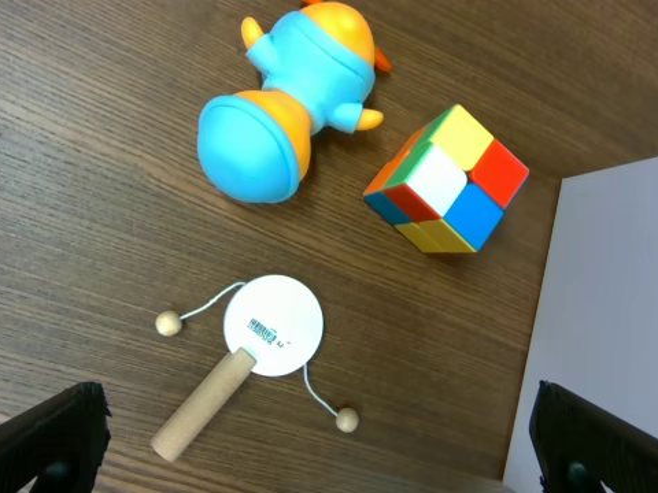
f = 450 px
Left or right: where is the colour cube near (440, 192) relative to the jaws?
Right.
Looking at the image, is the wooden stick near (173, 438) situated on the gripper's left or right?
Left.
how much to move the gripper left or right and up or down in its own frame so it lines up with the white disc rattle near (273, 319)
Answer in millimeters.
Left 23 mm; down 57 mm.
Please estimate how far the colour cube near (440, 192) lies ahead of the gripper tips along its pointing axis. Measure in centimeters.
12.1 cm.
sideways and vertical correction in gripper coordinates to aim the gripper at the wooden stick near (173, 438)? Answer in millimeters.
Left 66 mm; down 92 mm.
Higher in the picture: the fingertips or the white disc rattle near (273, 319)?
The white disc rattle near (273, 319).
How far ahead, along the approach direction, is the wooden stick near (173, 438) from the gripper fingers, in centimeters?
6.9 cm.
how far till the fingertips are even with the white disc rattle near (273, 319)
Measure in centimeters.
11.2 cm.
